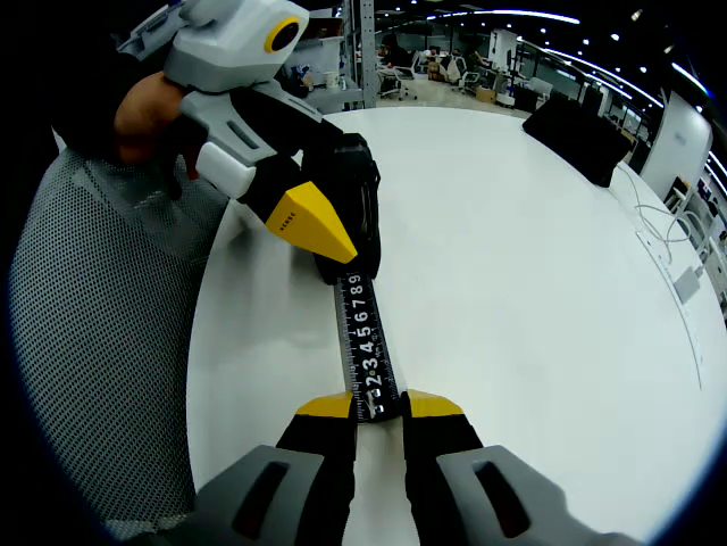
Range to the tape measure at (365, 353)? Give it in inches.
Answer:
The depth is 4.9 in.
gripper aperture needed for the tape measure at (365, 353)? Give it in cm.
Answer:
My estimate is 2.4 cm.
